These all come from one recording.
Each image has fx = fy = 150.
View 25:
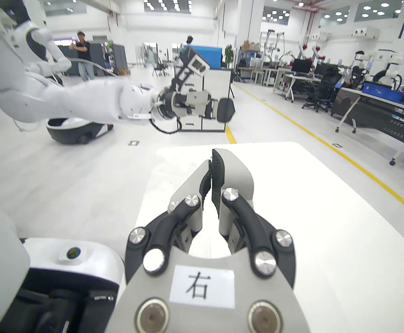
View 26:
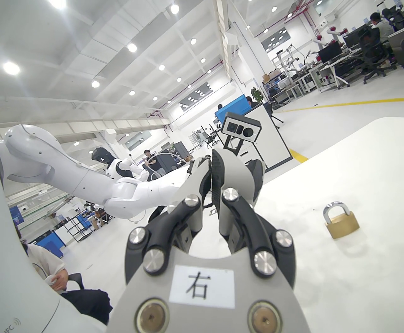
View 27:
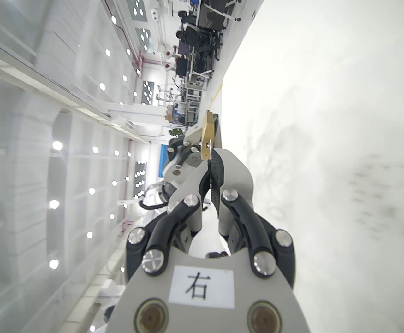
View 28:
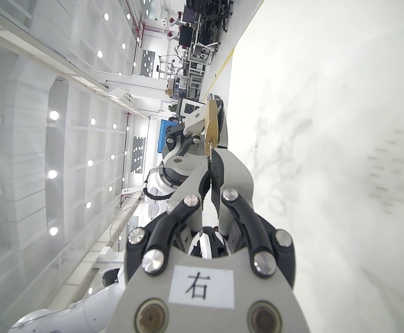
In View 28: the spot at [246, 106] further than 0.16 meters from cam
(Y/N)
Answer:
Y.
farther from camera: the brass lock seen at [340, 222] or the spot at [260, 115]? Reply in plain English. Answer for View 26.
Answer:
Depth comparison of the brass lock seen at [340, 222] and the spot at [260, 115]: the farther is the spot at [260, 115].
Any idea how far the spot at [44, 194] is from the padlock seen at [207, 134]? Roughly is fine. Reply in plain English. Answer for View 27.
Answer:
The 3D distance between the spot at [44, 194] and the padlock seen at [207, 134] comes to 4.2 meters.
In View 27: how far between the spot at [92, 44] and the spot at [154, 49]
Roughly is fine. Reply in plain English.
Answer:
The segment joining the spot at [92, 44] and the spot at [154, 49] has a length of 2.7 meters.
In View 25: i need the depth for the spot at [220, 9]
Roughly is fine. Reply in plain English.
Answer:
The spot at [220, 9] appears at a camera distance of 5.0 meters.
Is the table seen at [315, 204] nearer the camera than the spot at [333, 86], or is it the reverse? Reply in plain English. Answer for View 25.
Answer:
Checking the table seen at [315, 204] against the spot at [333, 86], the one with less depth is the table seen at [315, 204].
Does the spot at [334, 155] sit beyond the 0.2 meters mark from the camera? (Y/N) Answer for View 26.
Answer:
Y.
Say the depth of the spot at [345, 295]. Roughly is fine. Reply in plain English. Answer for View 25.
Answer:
The z-distance from the camera to the spot at [345, 295] is 0.2 meters.
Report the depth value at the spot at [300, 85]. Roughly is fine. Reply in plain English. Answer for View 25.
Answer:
From the lens, the spot at [300, 85] is about 4.2 meters away.
